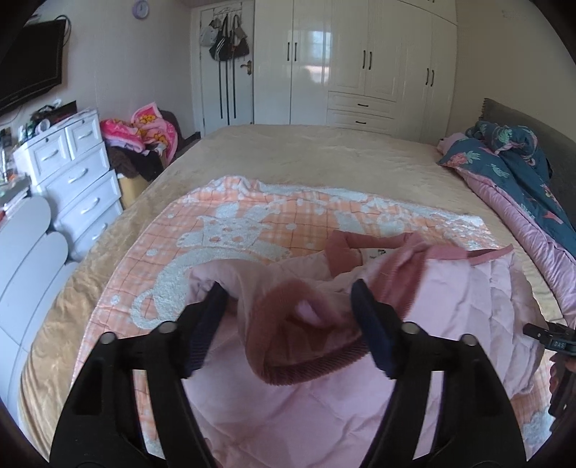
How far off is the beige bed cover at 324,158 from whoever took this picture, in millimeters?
889 mm.
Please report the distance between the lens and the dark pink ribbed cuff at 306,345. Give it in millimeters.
99 mm.
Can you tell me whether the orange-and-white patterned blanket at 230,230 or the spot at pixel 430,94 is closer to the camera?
The orange-and-white patterned blanket at 230,230.
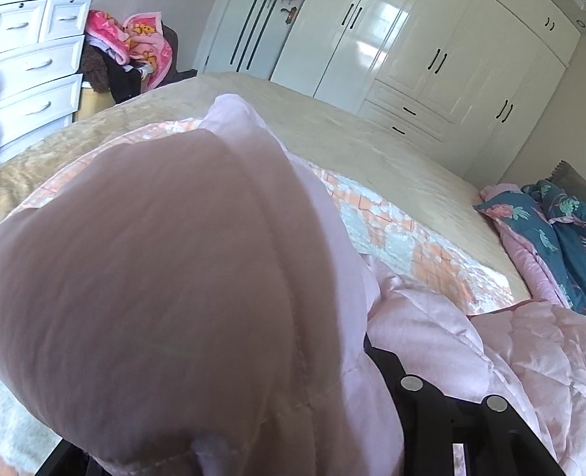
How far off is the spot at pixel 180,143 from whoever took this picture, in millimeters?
108 mm.
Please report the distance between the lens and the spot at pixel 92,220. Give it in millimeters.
70 mm.
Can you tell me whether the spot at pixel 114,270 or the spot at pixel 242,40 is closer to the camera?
The spot at pixel 114,270.
